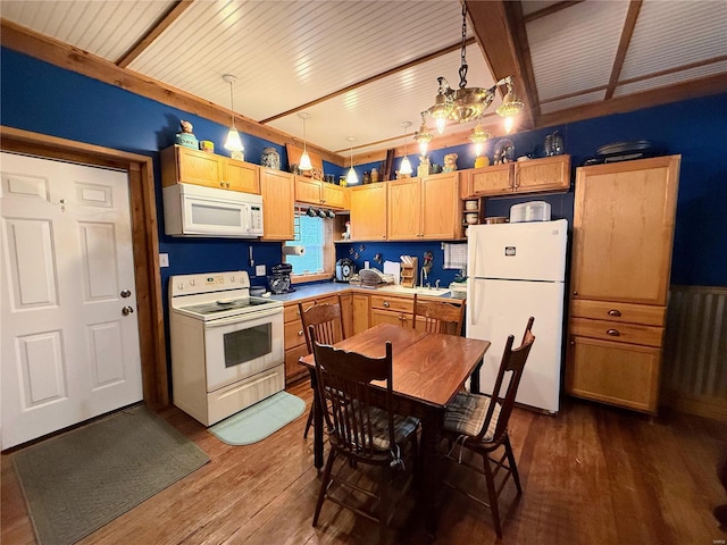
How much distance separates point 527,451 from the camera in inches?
81.1

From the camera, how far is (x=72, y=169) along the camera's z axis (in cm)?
219

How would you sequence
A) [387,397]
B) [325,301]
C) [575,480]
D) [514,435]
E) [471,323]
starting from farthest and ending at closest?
[325,301], [471,323], [514,435], [575,480], [387,397]

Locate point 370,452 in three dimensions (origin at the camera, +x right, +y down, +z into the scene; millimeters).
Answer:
(34, 834, 1392)

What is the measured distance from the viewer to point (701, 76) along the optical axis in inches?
89.4

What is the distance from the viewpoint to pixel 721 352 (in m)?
2.35

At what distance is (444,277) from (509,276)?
1166mm

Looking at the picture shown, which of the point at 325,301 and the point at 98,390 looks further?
the point at 325,301

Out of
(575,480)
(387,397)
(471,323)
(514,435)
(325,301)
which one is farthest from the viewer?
(325,301)

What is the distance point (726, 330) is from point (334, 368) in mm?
3098

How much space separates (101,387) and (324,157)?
132 inches

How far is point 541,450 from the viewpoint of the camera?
6.79 feet

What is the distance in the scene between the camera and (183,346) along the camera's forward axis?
2.48 m

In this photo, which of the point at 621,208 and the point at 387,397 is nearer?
the point at 387,397

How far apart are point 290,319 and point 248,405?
0.84 metres

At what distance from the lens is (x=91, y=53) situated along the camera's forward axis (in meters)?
2.04

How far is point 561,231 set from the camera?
2.33m

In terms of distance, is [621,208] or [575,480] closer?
[575,480]

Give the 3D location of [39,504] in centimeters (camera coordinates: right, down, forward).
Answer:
(-175, 125, 162)

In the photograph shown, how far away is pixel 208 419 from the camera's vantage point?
7.46 ft

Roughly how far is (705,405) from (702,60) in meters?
2.59

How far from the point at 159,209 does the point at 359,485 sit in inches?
102

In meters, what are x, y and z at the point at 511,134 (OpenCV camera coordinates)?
(1.58, -1.47, 3.19)
